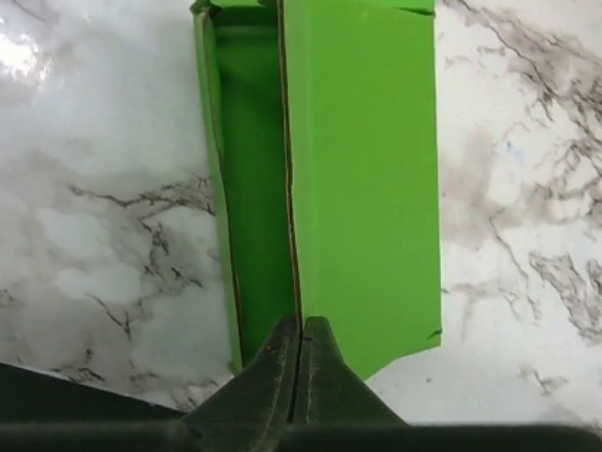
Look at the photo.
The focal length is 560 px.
- So how far away from us is pixel <230, 33> in this picture? [cm]
- Approx. 17.7cm.
- Estimate the camera's range to pixel <572, 404>. [cm]
- Approx. 28.5cm.
- Could you estimate how far pixel <552, 126> is from the camera? [cm]
- Approx. 26.8cm.
- Pixel <592, 261> is how far from the camera? [cm]
- Approx. 28.4cm.
- In this picture, how far from the camera is pixel <315, 382>? [cm]
- Approx. 9.7cm.
- how far apart pixel <241, 214> and pixel <552, 126>
[cm]
- Approx. 16.8cm.
- Please report the distance between the lens and pixel <241, 214>. [cm]
- Approx. 18.9cm.
- Has pixel <432, 230> got more than 32cm of space between it and the camera? (yes/no)
- No.
